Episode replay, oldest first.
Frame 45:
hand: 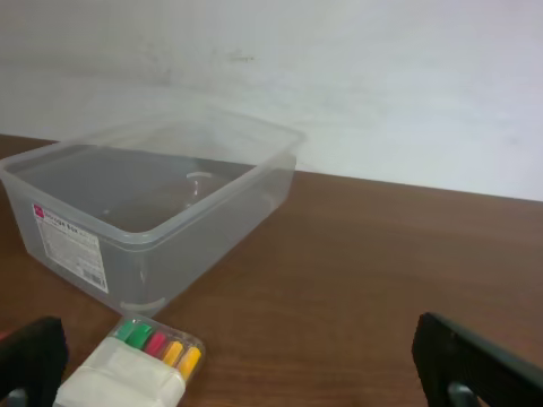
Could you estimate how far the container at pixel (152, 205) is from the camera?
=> roughly 468 millimetres
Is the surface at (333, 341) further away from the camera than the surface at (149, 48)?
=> no
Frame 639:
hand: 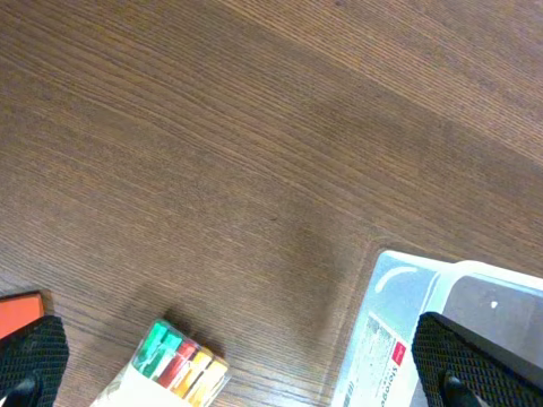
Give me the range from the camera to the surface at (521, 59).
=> roughly 318 millimetres
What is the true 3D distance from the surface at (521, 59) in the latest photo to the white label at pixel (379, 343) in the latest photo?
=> roughly 260 millimetres
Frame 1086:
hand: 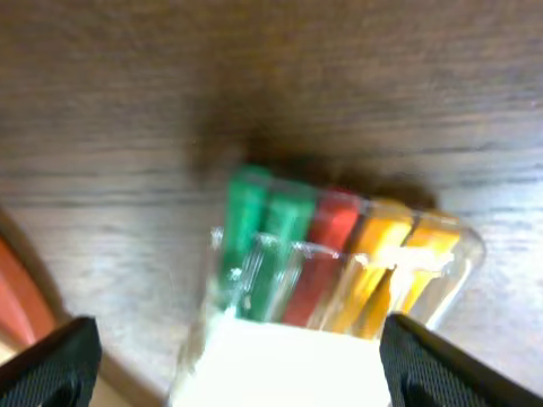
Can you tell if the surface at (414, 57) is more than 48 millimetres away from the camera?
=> yes
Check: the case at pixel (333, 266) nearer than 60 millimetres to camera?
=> no
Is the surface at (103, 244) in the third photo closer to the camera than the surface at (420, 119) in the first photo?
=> yes
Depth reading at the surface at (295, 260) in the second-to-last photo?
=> roughly 293 millimetres
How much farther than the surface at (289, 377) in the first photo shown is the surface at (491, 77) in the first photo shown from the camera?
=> roughly 289 millimetres
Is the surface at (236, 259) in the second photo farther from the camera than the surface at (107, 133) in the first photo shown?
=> no
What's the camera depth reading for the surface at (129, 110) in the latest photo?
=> roughly 101 millimetres
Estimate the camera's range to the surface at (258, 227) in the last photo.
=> roughly 94 millimetres
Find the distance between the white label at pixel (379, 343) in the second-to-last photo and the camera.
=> roughly 252 millimetres
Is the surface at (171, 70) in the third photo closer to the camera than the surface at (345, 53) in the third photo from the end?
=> yes
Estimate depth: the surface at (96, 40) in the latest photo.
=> roughly 92 millimetres
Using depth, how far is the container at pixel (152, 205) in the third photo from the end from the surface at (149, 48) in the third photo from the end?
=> roughly 255 millimetres
